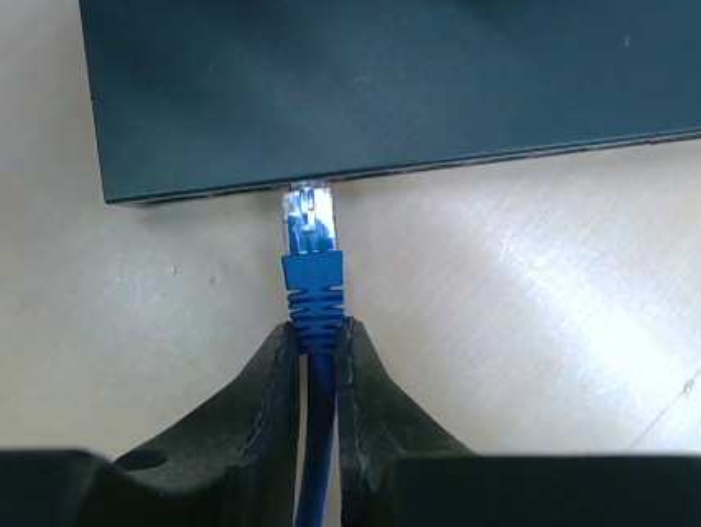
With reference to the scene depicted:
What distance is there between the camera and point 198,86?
0.435ft

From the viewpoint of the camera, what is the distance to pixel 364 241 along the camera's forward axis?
15.7 cm

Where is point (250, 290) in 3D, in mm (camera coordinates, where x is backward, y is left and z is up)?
(-156, 24, -6)

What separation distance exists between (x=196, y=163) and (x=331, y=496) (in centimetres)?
8.6

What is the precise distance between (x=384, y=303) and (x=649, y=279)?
2.58 inches

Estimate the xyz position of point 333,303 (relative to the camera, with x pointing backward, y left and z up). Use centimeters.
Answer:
(-14.0, 0.4, -0.9)

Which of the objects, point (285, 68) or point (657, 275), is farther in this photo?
point (657, 275)

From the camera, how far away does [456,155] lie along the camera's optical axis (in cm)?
13.3

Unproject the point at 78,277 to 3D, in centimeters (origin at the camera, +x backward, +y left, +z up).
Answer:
(-15.4, 6.5, -0.3)

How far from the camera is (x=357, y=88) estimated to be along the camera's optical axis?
0.438 ft

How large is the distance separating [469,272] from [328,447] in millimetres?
53

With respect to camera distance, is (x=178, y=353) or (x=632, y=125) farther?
(x=178, y=353)

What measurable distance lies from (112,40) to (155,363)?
0.074 m

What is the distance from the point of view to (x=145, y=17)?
13.2cm

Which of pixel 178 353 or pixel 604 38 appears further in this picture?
pixel 178 353

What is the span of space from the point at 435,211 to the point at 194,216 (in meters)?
0.058

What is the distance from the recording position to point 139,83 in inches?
5.21

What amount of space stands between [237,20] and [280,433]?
0.086 meters

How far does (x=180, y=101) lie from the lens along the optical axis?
0.132m

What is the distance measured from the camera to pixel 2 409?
155 mm

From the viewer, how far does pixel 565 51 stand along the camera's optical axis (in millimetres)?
131
